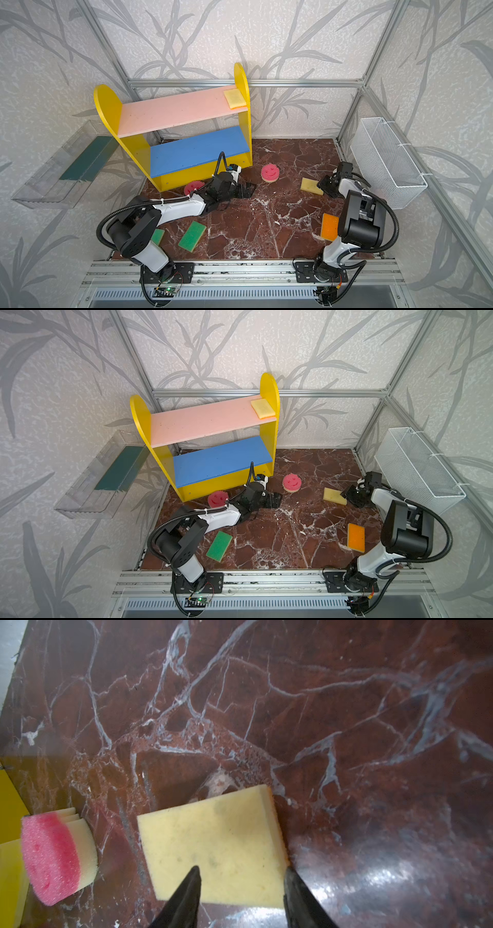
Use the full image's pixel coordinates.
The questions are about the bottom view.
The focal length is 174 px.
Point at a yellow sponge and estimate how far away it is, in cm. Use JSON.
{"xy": [213, 841], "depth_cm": 11.8}
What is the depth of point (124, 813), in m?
0.189
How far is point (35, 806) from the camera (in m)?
0.291
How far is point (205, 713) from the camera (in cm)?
13.6
